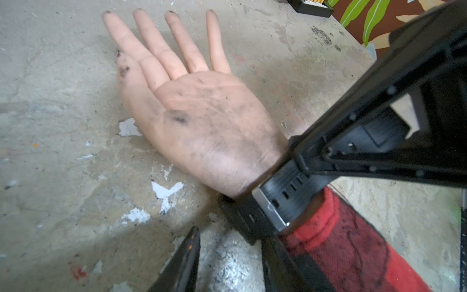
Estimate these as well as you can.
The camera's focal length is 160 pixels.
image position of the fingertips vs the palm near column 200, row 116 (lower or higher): lower
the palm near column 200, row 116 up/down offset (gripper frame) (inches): up: 2
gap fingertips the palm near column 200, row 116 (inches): 3
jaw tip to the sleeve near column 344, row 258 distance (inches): 2
